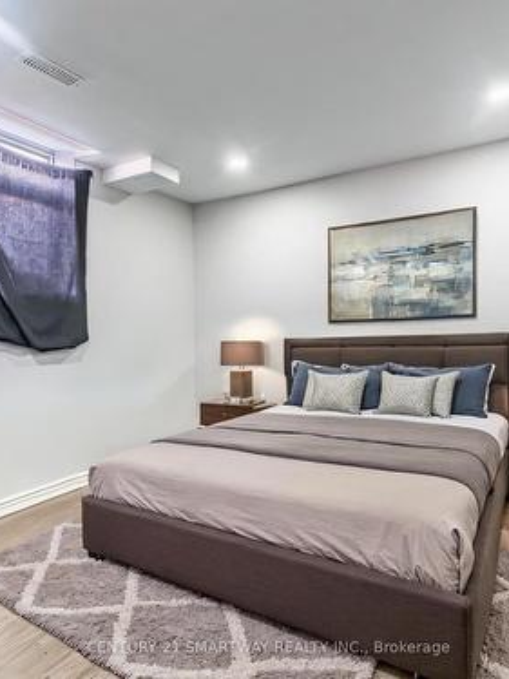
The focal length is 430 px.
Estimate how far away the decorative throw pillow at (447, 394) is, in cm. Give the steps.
Edge pixels: (448, 370), (439, 417)
True span ≈ 34.7 cm
Span in pixels = √((448 − 439)² + (417 − 370)²) = 48 px
Distance from the camera = focal length × true span ÷ span in pixels = 430 × 34.7 ÷ 48 = 310.9 cm
